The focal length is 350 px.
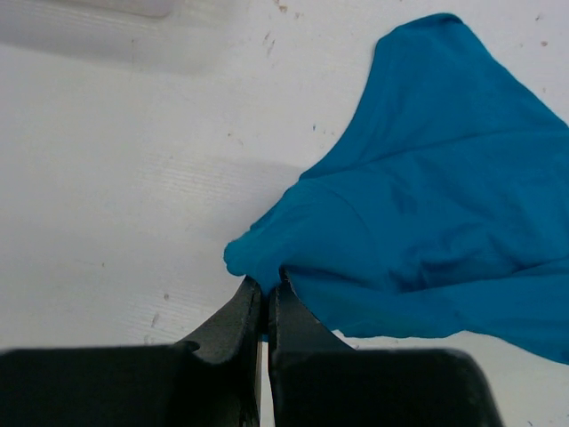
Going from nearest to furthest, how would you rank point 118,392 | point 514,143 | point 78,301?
point 118,392 → point 78,301 → point 514,143

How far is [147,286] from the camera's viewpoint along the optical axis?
30.2 centimetres

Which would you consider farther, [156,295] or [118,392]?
[156,295]

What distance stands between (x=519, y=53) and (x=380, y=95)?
0.490 ft

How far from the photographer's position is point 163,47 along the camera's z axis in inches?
12.47

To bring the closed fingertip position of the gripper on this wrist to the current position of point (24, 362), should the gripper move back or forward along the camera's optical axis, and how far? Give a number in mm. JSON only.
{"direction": "back", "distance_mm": 115}

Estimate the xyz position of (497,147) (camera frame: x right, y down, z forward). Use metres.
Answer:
(0.196, -0.065, 0.324)

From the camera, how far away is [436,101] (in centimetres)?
32.6

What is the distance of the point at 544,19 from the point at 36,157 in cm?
50.2

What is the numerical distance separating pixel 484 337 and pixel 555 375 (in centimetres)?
7.6

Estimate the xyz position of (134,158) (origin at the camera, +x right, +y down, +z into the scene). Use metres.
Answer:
(-0.139, -0.052, 0.309)

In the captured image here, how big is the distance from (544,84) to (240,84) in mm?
297

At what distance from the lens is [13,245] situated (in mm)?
298

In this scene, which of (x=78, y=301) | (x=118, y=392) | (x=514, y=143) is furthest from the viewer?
(x=514, y=143)

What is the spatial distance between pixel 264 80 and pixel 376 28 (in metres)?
0.12

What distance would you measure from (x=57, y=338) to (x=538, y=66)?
1.688 feet

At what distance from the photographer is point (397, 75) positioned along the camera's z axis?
1.070 ft

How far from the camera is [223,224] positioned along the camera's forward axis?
31.0 centimetres

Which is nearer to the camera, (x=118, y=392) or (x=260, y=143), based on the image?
(x=118, y=392)

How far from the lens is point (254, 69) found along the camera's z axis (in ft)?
1.05

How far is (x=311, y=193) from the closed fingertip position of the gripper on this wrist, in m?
0.17

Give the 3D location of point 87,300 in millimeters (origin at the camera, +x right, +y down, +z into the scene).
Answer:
(-176, 73, 299)

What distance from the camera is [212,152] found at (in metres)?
0.31

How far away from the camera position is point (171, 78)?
0.32 meters

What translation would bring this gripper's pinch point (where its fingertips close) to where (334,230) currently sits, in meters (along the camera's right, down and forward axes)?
(0.046, -0.012, 0.147)

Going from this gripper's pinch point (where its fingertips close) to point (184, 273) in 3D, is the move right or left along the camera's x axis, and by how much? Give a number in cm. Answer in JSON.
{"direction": "left", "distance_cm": 8.5}

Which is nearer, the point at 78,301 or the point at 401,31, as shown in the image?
the point at 78,301
